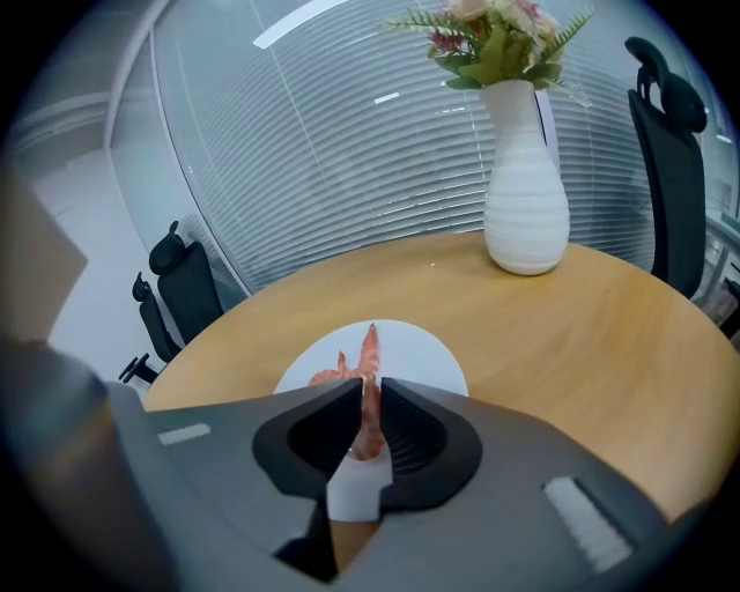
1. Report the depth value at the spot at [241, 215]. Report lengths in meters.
0.486 meters.
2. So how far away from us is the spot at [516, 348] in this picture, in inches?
4.2 inches.
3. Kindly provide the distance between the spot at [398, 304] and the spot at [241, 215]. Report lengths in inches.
24.6 inches.
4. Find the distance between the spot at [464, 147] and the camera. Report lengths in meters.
0.279 meters.
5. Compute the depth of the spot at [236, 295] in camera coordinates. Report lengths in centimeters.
71.4 centimeters.
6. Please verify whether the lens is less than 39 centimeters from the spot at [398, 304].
Yes.
